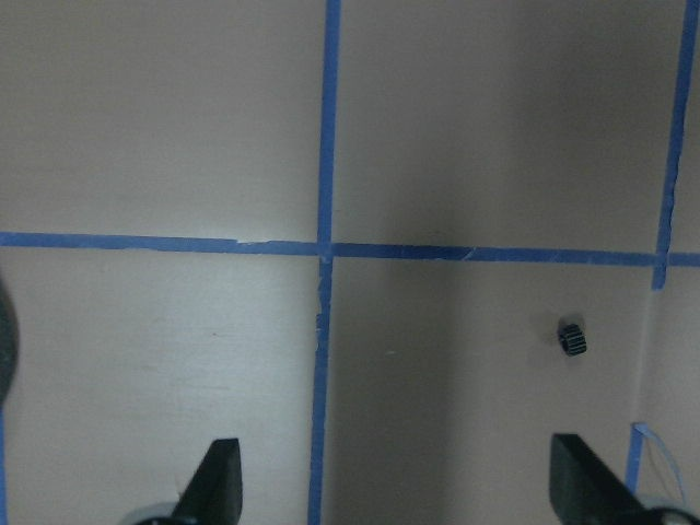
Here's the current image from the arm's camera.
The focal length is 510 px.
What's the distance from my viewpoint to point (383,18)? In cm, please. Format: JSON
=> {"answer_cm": 35.8}
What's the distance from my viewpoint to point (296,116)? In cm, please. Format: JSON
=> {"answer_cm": 37.0}
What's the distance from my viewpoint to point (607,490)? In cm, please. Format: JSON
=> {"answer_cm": 11.0}
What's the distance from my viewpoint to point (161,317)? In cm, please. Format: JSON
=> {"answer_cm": 39.5}
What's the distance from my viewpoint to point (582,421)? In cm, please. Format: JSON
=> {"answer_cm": 41.0}
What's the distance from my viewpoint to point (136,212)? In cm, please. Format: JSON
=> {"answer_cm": 38.1}
